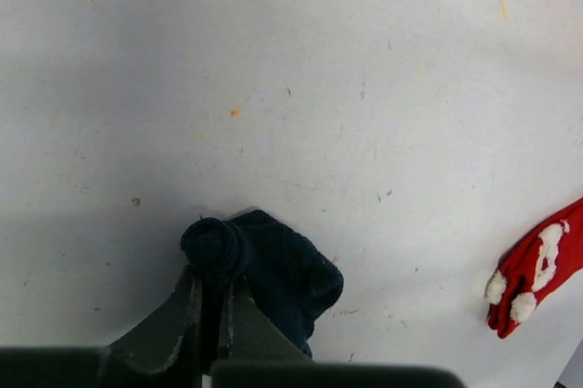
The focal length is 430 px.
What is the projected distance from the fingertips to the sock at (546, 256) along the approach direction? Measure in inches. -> Close to 4.0 in.
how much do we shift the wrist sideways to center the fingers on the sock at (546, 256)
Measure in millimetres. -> Around 234 mm to the right.
